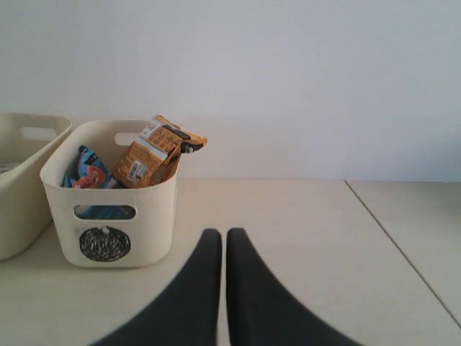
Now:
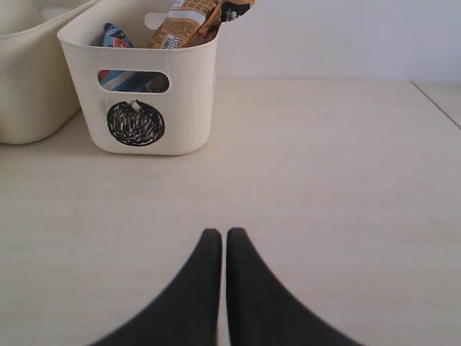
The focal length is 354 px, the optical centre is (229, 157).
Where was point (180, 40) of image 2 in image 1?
[146, 171]
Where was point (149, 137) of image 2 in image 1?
[116, 254]
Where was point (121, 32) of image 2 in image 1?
[94, 155]
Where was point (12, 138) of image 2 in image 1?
out of view
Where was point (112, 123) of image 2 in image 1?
[83, 244]
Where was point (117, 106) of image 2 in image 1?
[89, 231]
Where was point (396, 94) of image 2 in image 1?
[331, 194]
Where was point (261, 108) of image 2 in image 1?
[216, 212]
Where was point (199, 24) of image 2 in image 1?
[162, 160]
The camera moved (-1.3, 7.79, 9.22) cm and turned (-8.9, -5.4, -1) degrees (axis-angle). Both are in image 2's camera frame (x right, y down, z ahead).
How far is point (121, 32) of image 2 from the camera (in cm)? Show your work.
Match in image 1: (94, 155)
Lens distortion: small
Corrected for the turn = (94, 155) rotated by (8.9, 5.4, 1) degrees = (130, 98)
Parallax in y = 98 - 32 = 66 px
Pixels from centre = 98 - 157 = -59 px
Depth = (focal length * move down - pixels from centre * move ahead) / parallax = (354 * 7.79 - (-59) * 9.22) / 66 = (2757.66 - (-543.98)) / 66 = 3301.64 / 66 = 50.0 cm
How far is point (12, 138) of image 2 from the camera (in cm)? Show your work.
Match in image 1: out of view, so can't triangulate
Estimated depth ≈ 46.0 cm
